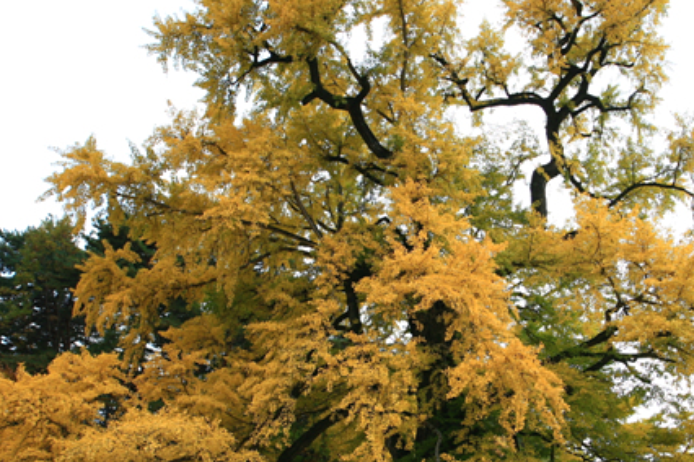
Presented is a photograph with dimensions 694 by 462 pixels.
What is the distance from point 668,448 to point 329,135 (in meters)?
9.49

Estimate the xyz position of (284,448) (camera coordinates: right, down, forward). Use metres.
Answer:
(-1.32, 4.62, 12.85)

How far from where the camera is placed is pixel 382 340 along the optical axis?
453 inches

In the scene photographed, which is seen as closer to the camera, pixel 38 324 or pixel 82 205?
pixel 82 205

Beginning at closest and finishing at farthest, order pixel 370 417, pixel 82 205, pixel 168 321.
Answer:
pixel 370 417 → pixel 82 205 → pixel 168 321

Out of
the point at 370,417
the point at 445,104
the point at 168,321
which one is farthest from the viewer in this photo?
the point at 168,321

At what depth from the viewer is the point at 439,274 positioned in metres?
9.47

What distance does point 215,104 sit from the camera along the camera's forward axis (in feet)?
47.7

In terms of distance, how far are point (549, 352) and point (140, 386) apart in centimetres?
837

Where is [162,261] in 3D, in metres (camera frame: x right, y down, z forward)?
(-3.71, 0.67, 13.06)

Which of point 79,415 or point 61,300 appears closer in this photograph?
point 79,415

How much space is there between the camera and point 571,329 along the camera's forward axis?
13.5 m

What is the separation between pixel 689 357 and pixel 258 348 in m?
7.86

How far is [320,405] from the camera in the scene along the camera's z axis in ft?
41.4

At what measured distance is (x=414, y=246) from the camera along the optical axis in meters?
10.3

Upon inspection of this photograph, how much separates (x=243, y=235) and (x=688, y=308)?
8050mm

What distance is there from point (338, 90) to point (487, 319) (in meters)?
7.46

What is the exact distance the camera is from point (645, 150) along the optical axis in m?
15.4

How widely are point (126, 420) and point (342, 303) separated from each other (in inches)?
169

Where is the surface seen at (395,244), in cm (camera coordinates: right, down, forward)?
(89, 27, 1111)

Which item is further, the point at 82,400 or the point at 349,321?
the point at 349,321

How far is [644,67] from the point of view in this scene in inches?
615

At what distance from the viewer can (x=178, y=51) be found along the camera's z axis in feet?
46.7
